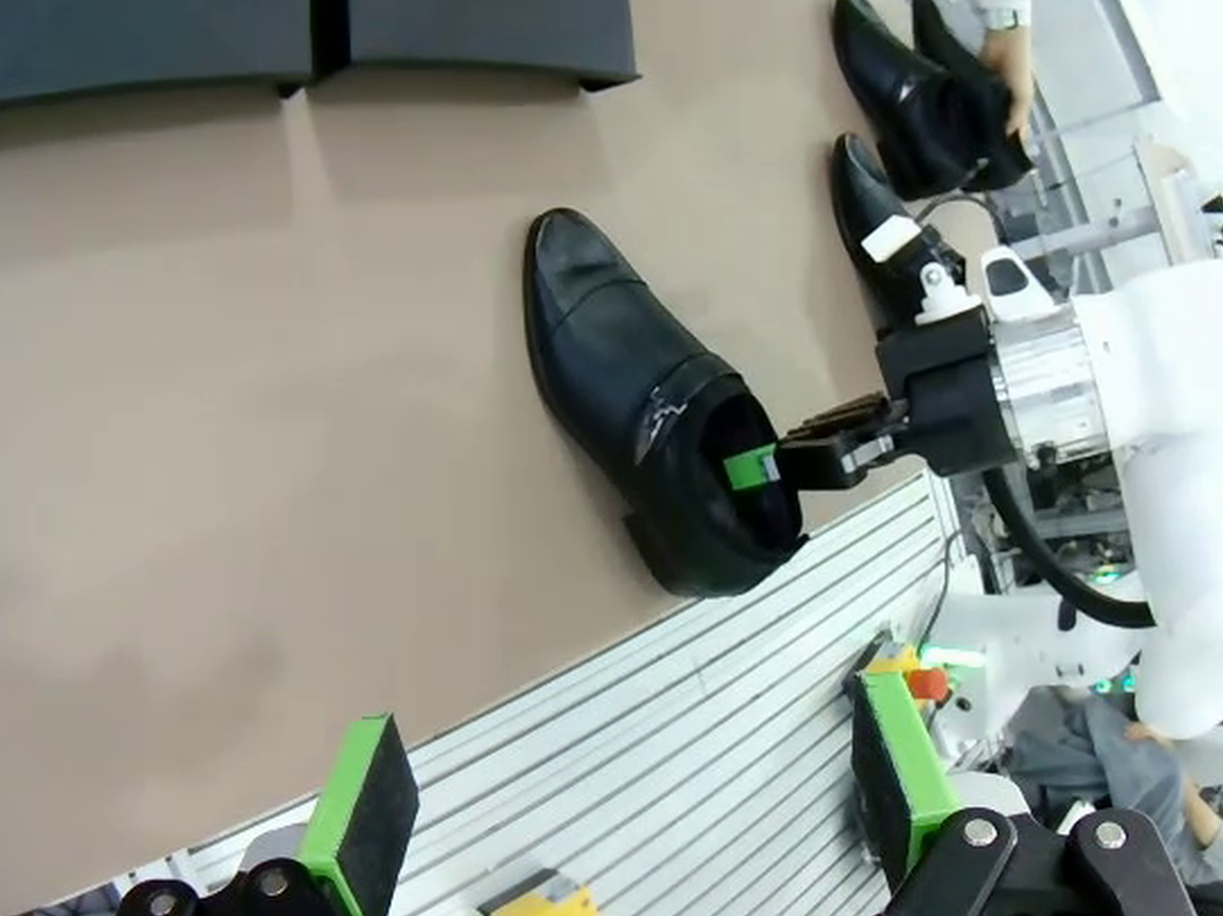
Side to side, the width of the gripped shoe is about 4.0 inches.
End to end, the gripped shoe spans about 10.5 inches.
